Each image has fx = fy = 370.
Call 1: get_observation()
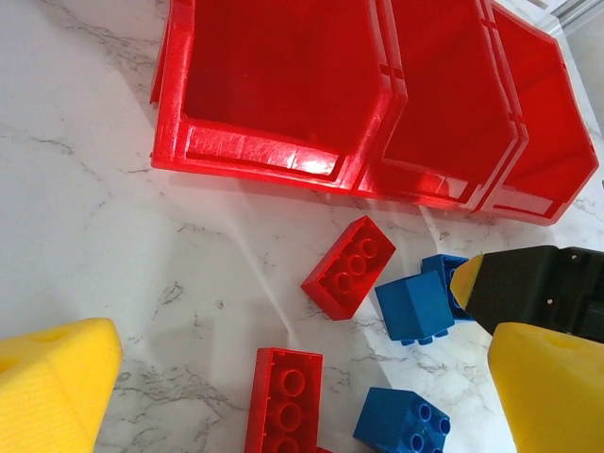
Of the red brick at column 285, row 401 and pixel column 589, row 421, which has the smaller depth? It looks like pixel column 589, row 421 is nearer.
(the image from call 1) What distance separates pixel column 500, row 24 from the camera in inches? 12.7 inches.
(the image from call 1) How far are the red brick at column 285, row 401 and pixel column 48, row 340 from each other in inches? Close to 5.4 inches.
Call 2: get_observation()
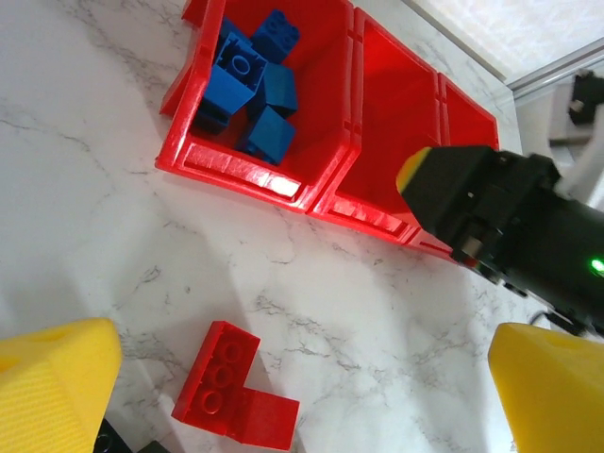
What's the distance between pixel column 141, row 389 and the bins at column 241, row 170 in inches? About 6.1 inches, straight-line.
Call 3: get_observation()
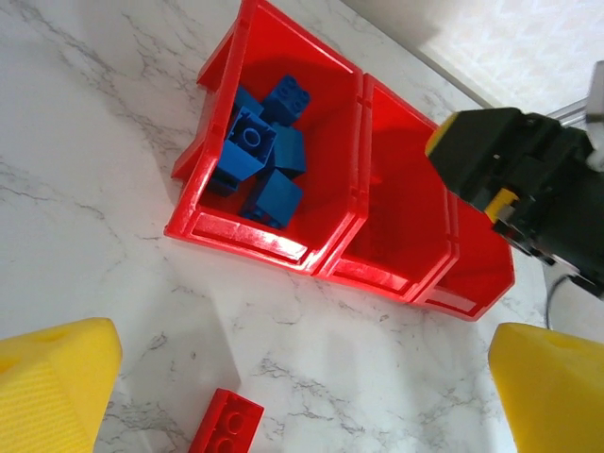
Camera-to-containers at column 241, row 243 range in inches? It's about 10.4 inches away.
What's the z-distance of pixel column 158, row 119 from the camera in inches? It's roughly 11.2 inches from the lens.
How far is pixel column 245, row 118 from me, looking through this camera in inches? Maybe 10.0 inches.
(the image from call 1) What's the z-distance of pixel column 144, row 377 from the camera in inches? Maybe 7.0 inches.
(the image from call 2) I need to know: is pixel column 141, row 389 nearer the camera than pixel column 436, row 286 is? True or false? True
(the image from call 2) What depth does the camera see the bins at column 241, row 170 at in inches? Looks like 10.2 inches.
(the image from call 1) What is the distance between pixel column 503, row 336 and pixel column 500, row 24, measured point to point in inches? About 13.2 inches, straight-line.
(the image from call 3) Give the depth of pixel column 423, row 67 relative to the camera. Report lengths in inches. It's 22.1 inches away.
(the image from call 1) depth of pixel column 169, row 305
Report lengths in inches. Pixel column 169, row 305 sits about 7.6 inches away.
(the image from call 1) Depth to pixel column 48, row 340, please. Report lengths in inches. 3.1 inches from the camera.
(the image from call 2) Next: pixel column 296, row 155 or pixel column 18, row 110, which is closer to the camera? Pixel column 18, row 110.
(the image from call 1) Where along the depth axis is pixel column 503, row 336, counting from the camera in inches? Close to 3.6 inches.
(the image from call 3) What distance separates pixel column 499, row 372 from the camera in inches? Somewhere near 3.7 inches.
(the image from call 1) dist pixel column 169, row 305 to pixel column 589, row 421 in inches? It comes to 6.9 inches.
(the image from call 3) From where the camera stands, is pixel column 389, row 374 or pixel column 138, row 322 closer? Pixel column 138, row 322 is closer.
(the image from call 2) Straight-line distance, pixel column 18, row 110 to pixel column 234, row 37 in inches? Roughly 5.5 inches.
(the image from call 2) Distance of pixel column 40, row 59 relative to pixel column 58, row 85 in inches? I'd say 0.7 inches.
